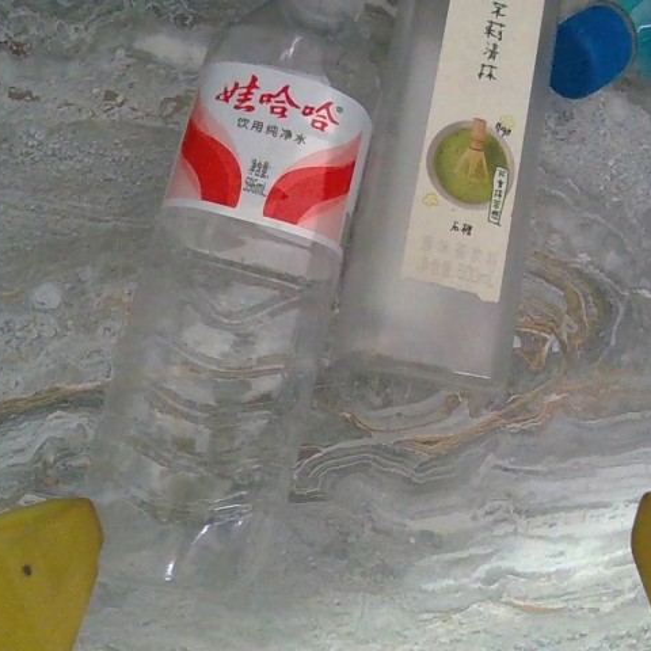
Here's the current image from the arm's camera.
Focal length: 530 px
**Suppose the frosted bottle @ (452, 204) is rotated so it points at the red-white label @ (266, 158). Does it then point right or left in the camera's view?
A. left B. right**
A.

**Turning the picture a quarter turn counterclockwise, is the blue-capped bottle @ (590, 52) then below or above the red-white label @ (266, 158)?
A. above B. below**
A.

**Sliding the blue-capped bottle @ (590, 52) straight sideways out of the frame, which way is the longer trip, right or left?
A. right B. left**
B.

